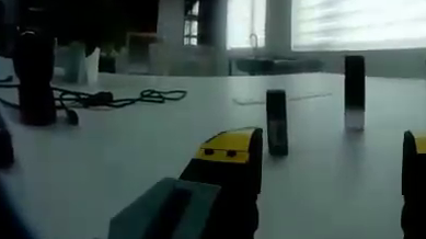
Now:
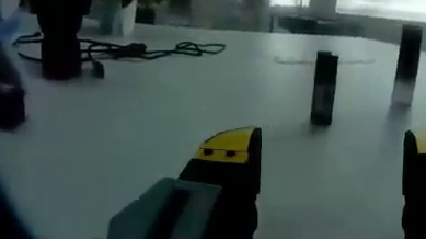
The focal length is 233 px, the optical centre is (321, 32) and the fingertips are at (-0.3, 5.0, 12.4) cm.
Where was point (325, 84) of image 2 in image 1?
[278, 120]
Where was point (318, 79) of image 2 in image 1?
[270, 116]
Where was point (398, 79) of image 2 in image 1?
[347, 107]
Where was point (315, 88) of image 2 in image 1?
[269, 124]
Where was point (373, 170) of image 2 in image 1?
[339, 192]
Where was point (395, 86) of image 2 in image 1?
[346, 113]
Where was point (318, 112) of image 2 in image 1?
[274, 145]
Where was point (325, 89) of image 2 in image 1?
[278, 124]
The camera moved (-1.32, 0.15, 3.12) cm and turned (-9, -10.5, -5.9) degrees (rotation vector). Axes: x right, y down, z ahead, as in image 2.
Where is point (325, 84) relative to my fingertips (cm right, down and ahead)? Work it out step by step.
Same point in image 1: (278, 120)
Lens distortion: small
With the camera's turn undone = (278, 120) rotated by (9, 10.5, 5.9) degrees = (316, 77)
Parallax in x = 316 - 325 = -9 px, too small to triangulate
Estimated depth ≈ 24.1 cm
Right of the camera = (x - centre x) · depth / focal length = (325 - 321) · 24.1 / 233 = 0.4 cm
Down from the camera = (y - centre y) · depth / focal length = (84 - 32) · 24.1 / 233 = 5.4 cm
Offset = (right, down, depth) - fingertips = (0.4, 5.4, 24.1) - (-0.3, 5.0, 12.4) = (0.7, 0.4, 11.7) cm
Between the fingers? no
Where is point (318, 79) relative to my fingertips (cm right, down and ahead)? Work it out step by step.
Same point in image 1: (270, 116)
Lens distortion: small
With the camera's turn undone = (270, 116) rotated by (9, 10.5, 5.9) degrees = (309, 72)
Parallax in x = 309 - 318 = -9 px, too small to triangulate
Estimated depth ≈ 24.4 cm
Right of the camera = (x - centre x) · depth / focal length = (318 - 321) · 24.4 / 233 = -0.3 cm
Down from the camera = (y - centre y) · depth / focal length = (79 - 32) · 24.4 / 233 = 4.9 cm
Offset = (right, down, depth) - fingertips = (-0.3, 4.9, 24.4) - (-0.3, 5.0, 12.4) = (0.0, -0.1, 12.0) cm
Between the fingers? no
